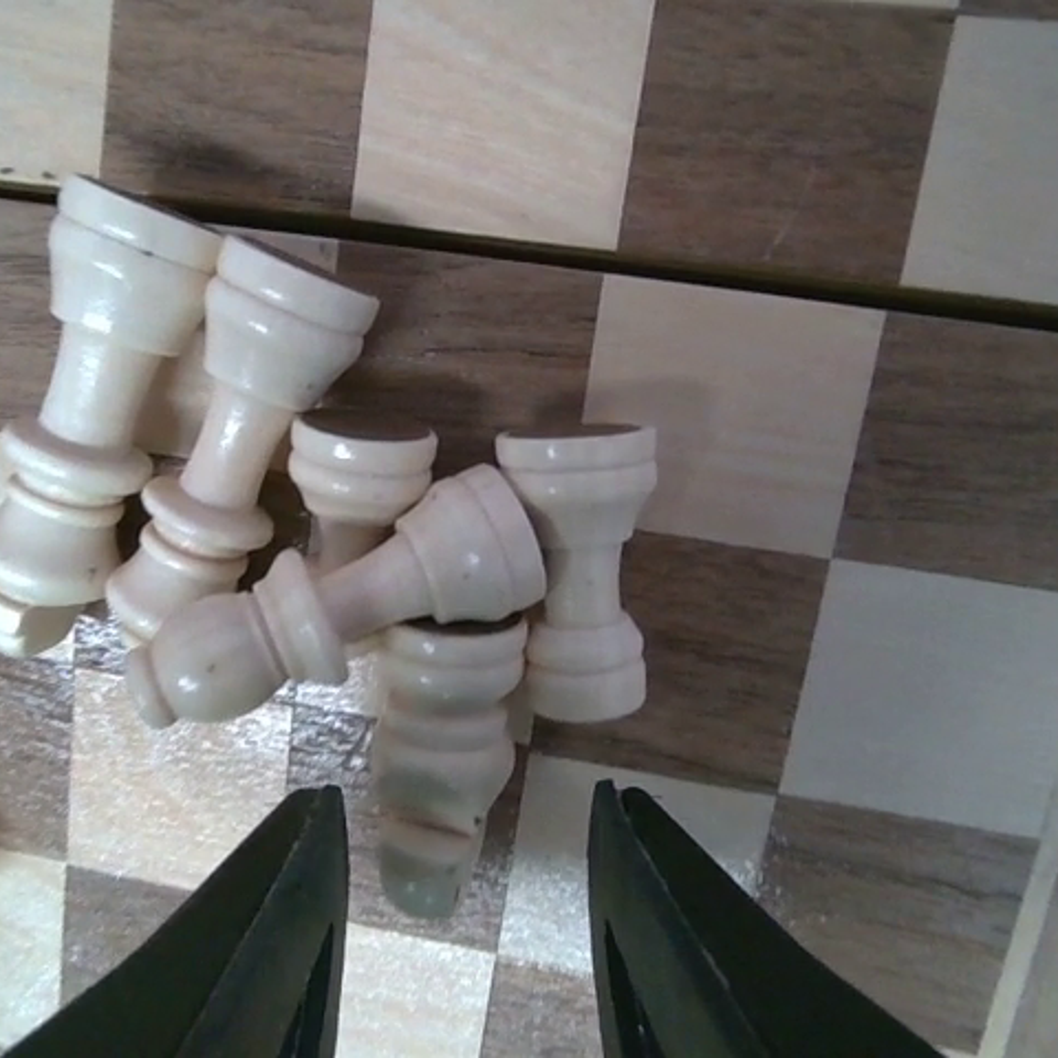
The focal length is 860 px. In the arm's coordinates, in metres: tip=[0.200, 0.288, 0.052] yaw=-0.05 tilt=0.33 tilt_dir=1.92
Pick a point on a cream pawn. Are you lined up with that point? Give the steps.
Cream pawn: pixel (459, 560)
Spot straight below the gripper: (466, 836)
Offset right in the image ≈ 0.000 m
Offset up in the image ≈ 0.033 m
Image right, in the arm's axes = (cos(yaw), sin(yaw)) = (cos(-0.05), sin(-0.05)) = (0.999, -0.050)
Image up, in the arm's axes = (-sin(yaw), cos(yaw)) = (0.050, 0.999)
Move = offset right × image right + offset up × image up = 0.000 × (0.999, -0.050) + 0.033 × (0.050, 0.999) = (0.002, 0.033) m
Goal = tip + move = (0.200, 0.288) + (0.002, 0.033) = (0.202, 0.321) m
Distance to move = √(0.002² + 0.033²) = 0.033 m
Lined up (within 0.02 m)? 0.033 ≥ 0.02, so no
